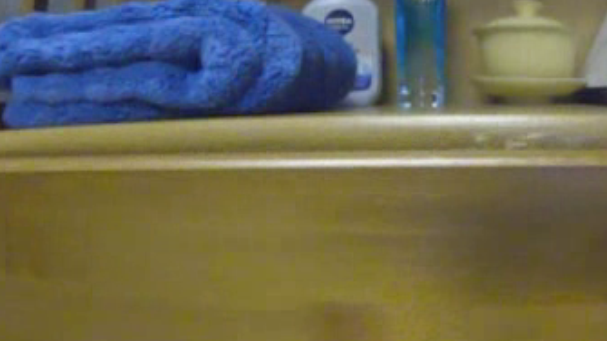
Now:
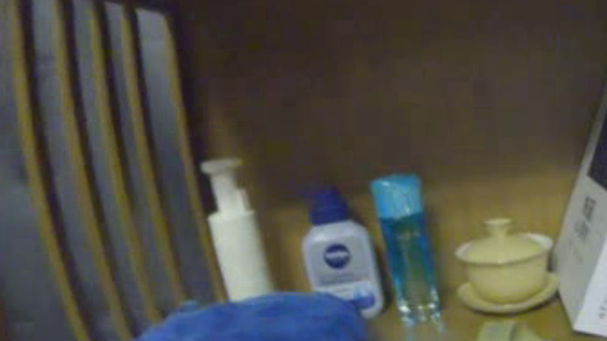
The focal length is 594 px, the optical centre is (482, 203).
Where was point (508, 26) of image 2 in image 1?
out of view
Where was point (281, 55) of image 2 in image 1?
out of view
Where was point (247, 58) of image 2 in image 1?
out of view
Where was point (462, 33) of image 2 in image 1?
out of view
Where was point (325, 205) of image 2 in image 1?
out of view
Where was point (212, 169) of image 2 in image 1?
out of view
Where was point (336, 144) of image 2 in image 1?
out of view
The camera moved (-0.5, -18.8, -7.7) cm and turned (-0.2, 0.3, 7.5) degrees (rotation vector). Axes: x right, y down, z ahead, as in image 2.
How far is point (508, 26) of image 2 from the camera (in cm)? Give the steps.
Same point in image 1: out of view, so can't triangulate
Depth: about 54.6 cm
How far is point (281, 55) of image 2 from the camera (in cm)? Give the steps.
Same point in image 1: out of view, so can't triangulate
Depth: about 54.4 cm
